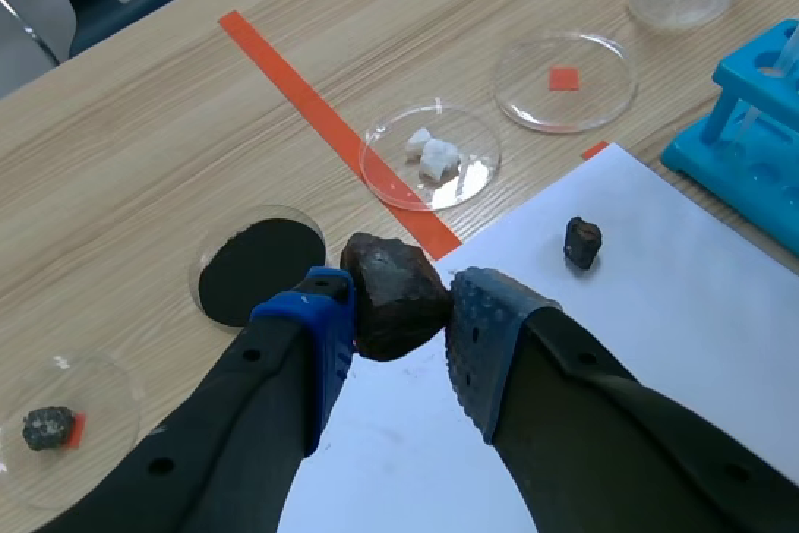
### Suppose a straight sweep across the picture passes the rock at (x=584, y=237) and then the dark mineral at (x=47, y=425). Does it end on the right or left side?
Left

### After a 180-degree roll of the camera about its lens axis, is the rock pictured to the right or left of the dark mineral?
Left

